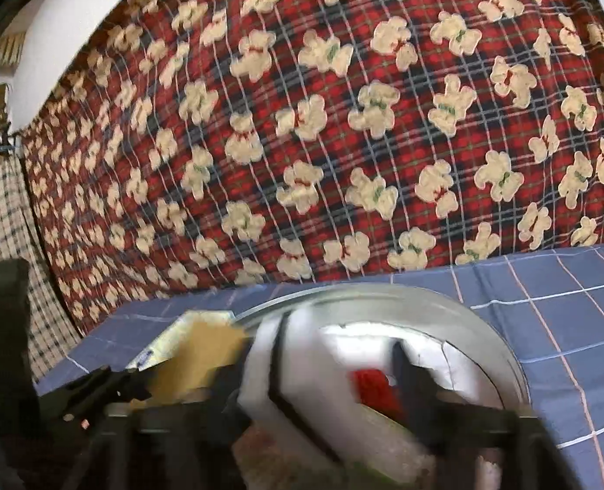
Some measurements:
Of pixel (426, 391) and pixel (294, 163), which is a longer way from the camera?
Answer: pixel (294, 163)
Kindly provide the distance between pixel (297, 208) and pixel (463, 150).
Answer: roughly 25.0 cm
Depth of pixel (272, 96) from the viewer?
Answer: roughly 32.6 cm
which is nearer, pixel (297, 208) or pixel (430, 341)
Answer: pixel (430, 341)
